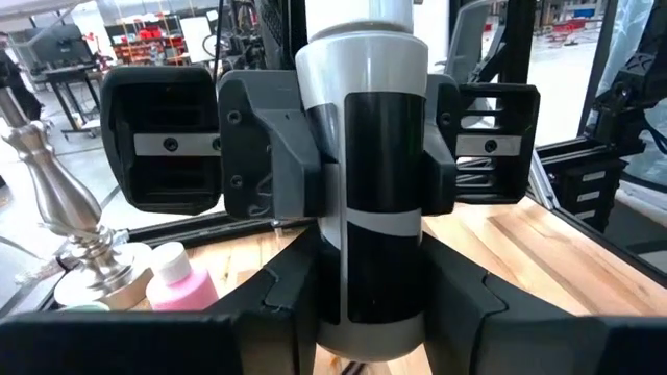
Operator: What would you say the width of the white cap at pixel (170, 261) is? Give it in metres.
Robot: 0.028
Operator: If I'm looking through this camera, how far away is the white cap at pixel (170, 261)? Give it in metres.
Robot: 0.264
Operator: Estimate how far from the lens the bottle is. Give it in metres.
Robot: 0.264
